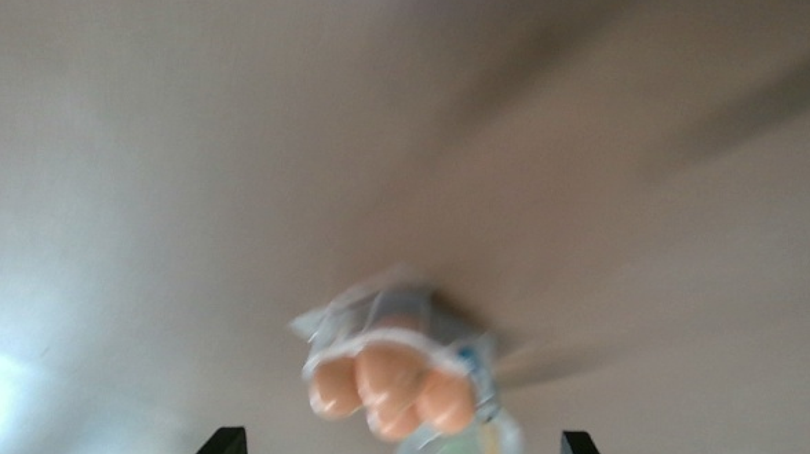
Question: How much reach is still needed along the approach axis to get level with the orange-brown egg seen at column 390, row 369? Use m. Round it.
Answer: approx. 0.15 m

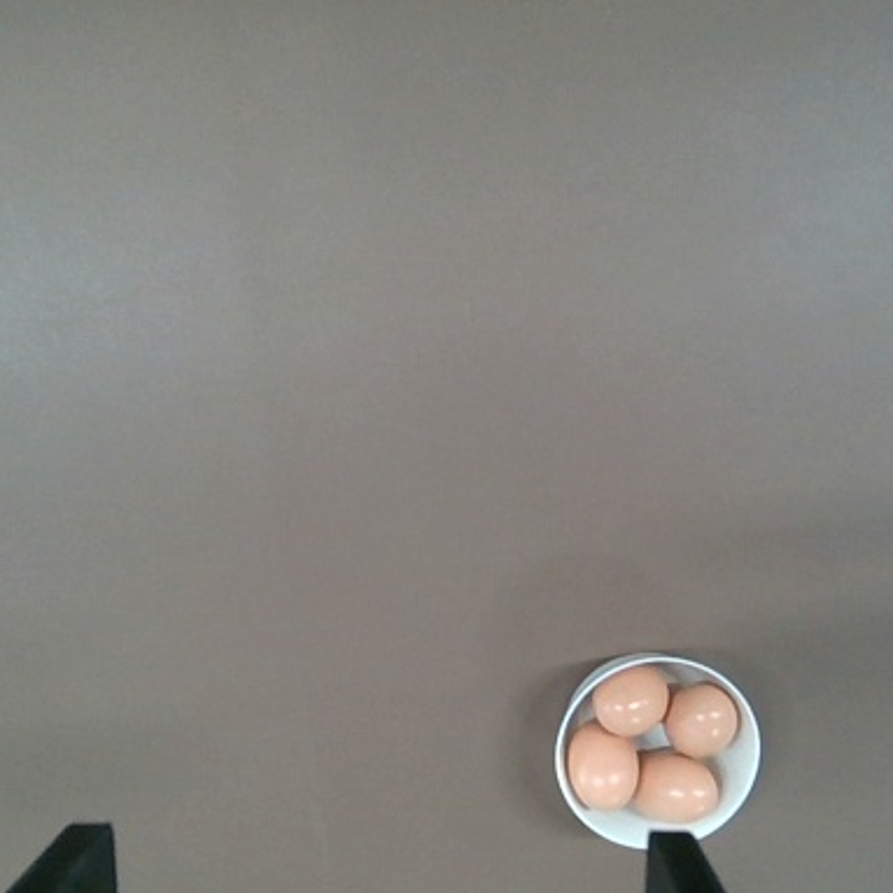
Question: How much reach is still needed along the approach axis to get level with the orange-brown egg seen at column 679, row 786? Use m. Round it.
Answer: approx. 0.34 m

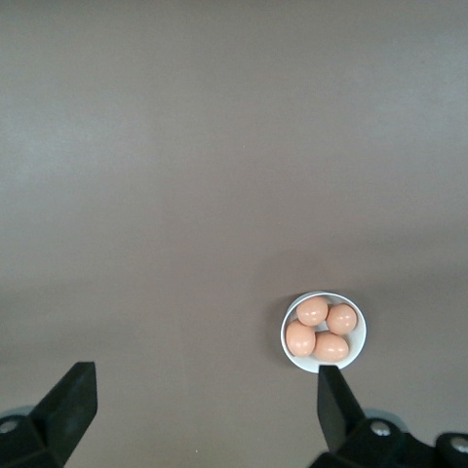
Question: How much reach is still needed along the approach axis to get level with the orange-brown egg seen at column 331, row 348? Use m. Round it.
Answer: approx. 0.34 m

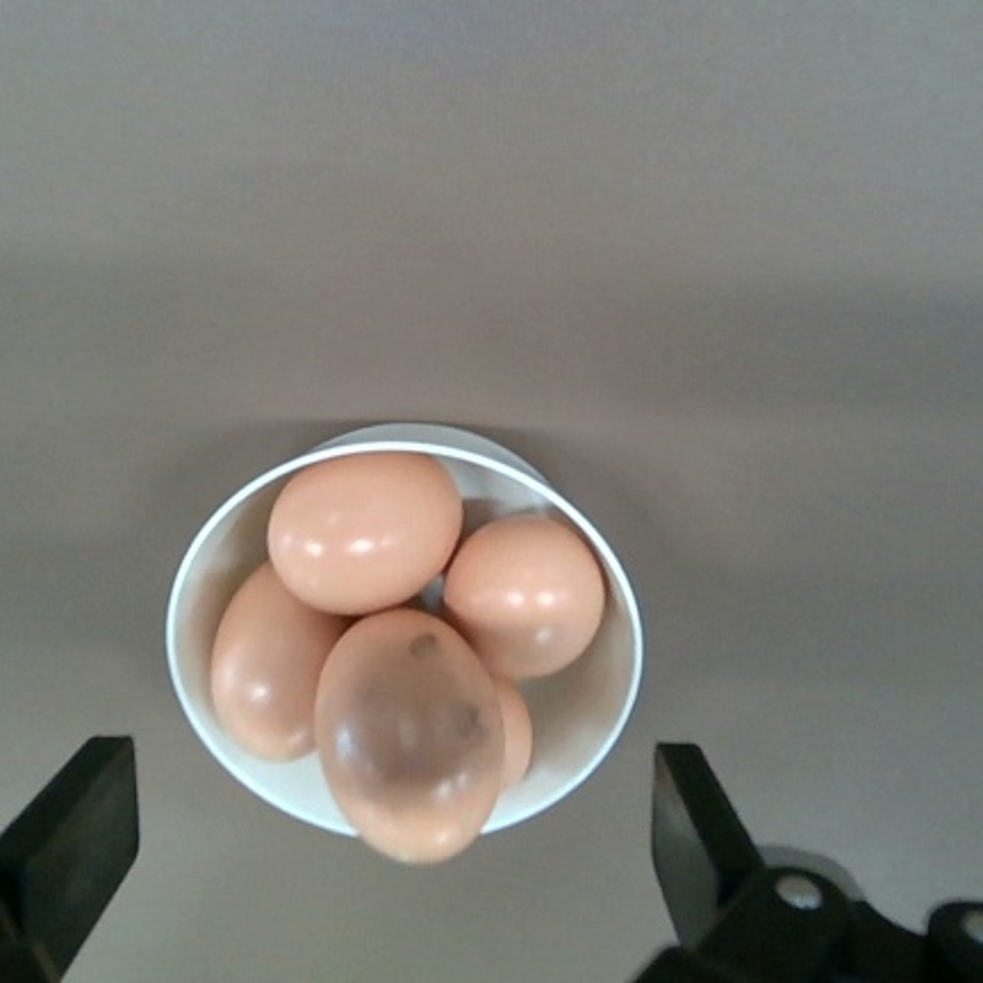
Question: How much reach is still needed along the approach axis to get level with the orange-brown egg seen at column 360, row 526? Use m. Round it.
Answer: approx. 0.05 m

